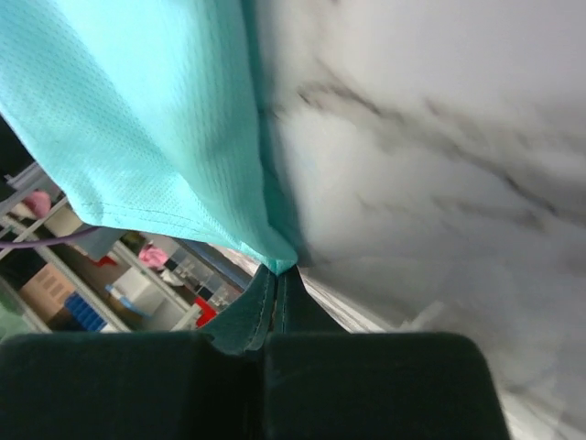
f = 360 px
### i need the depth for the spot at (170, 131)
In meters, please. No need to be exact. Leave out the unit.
0.08

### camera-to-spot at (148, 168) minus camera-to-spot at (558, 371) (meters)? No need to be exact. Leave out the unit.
0.06

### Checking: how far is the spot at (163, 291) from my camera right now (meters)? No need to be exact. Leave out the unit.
2.24

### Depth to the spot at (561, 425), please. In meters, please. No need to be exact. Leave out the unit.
0.10

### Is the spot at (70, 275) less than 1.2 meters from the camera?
no

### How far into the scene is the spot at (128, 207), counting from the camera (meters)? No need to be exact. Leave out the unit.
0.14

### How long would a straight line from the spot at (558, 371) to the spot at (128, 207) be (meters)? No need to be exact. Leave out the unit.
0.15

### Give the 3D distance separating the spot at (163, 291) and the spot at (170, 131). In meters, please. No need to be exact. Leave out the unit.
2.35

